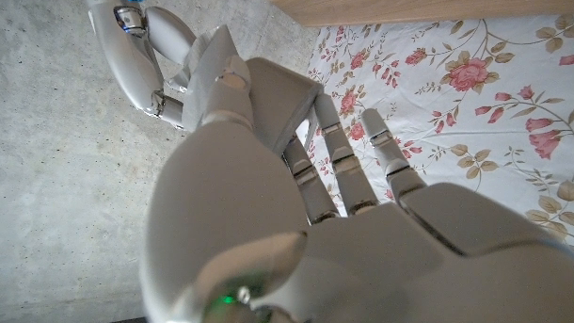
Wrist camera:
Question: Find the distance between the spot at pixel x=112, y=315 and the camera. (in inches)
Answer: The spot at pixel x=112, y=315 sits 40.7 inches from the camera.

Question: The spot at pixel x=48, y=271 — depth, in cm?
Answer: Seen from the camera, the spot at pixel x=48, y=271 lies at a depth of 81.1 centimeters.

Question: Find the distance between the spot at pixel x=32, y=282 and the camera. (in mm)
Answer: In camera coordinates, the spot at pixel x=32, y=282 has a depth of 803 millimeters.

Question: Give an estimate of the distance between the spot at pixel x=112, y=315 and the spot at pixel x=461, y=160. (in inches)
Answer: From the spot at pixel x=112, y=315 to the spot at pixel x=461, y=160 it is 60.9 inches.

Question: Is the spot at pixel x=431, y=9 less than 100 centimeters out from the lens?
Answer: Yes

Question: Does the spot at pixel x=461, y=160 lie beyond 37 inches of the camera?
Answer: No

